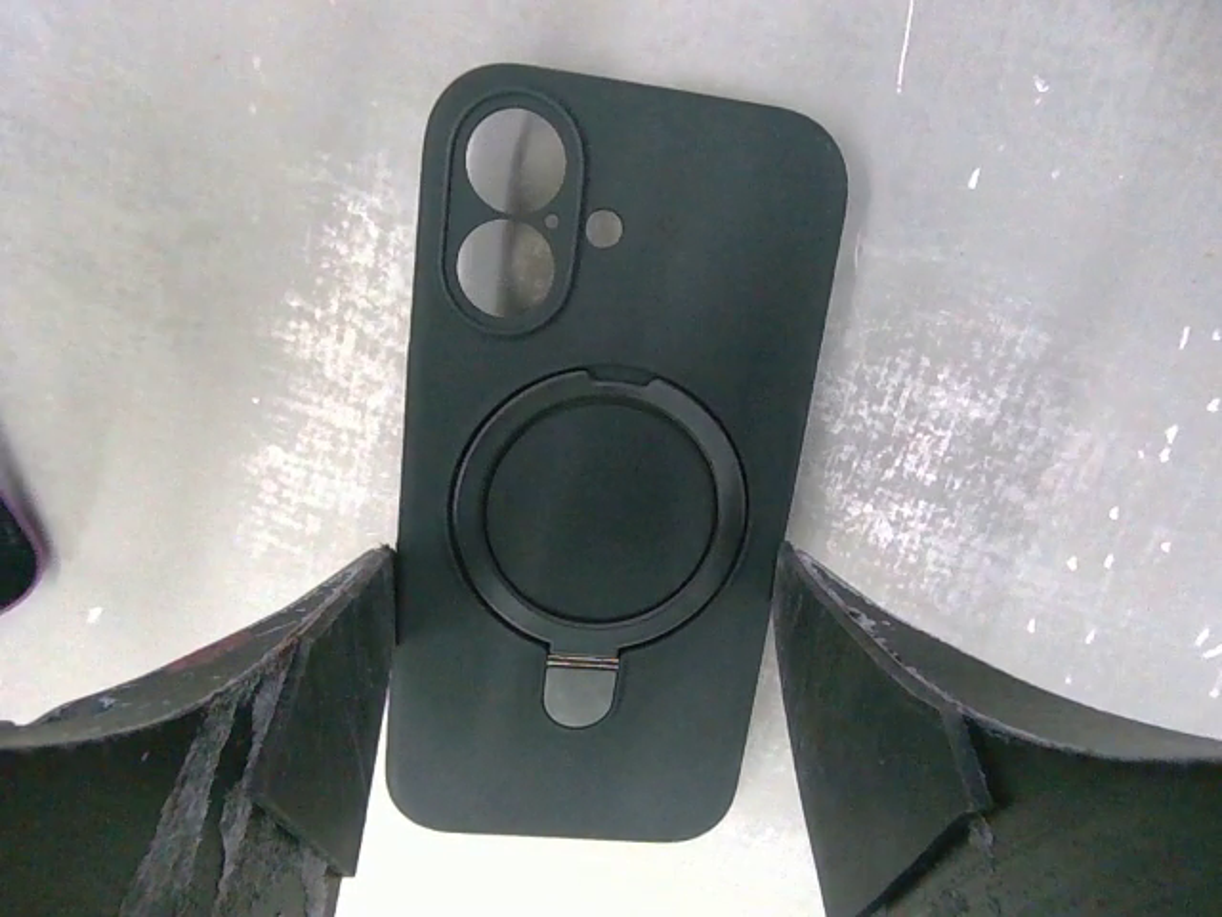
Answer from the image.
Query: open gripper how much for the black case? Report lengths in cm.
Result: ~8 cm.
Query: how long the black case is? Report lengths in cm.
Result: ~15 cm.
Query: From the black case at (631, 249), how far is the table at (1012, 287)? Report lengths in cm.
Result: ~7 cm.
